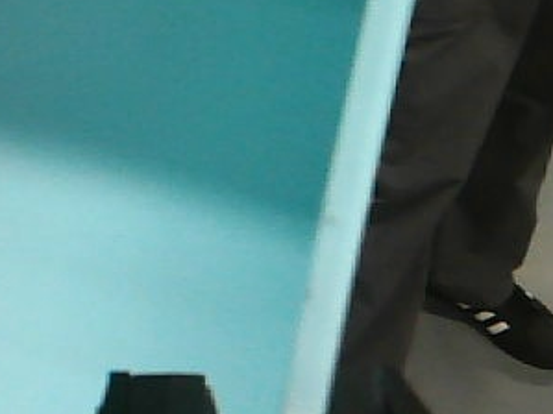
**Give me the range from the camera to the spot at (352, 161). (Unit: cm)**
13.2 centimeters

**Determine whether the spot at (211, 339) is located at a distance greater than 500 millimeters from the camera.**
No

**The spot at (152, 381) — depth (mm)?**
109 millimeters

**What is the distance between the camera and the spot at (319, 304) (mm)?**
120 millimeters

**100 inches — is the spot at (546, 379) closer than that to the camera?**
Yes

